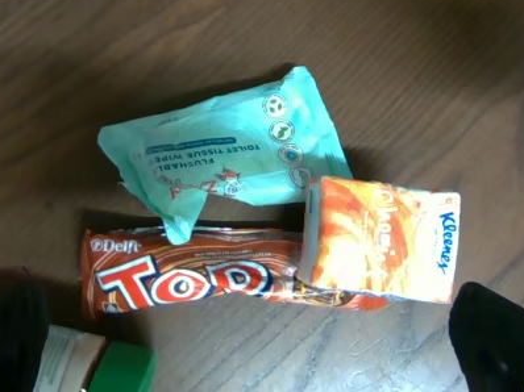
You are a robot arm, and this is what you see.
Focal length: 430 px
Please estimate how far the orange packet @ (x=381, y=226) lies ahead of the gripper tips along its pointing axis. Report lengths in centimeters.
9.2 centimetres.
Gripper pointing at the orange packet @ (x=381, y=226) with under 3.4 centimetres of offset from its axis?
No.
